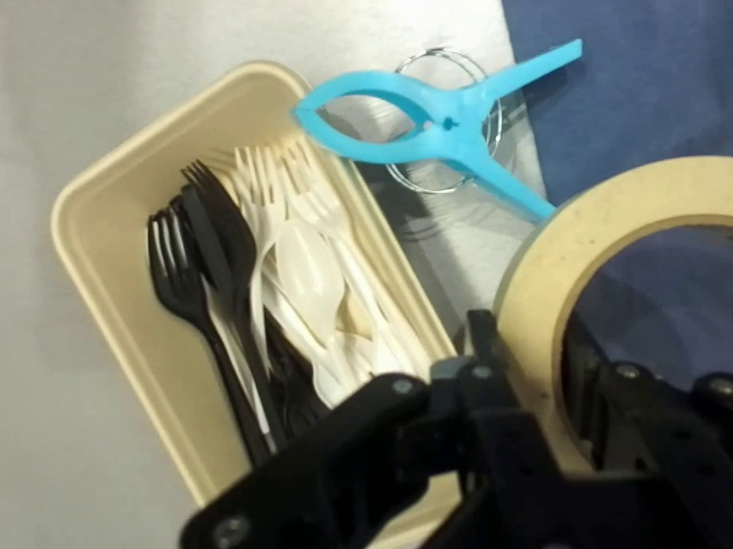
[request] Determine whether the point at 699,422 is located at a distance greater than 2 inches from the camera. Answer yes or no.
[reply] yes
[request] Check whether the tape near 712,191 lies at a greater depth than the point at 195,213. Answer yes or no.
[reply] no
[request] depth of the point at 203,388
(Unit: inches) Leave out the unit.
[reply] 11.9
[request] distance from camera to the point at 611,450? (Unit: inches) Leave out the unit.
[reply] 4.6
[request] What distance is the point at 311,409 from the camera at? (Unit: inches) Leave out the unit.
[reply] 11.1
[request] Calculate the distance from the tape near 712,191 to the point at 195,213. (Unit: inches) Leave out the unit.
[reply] 9.1
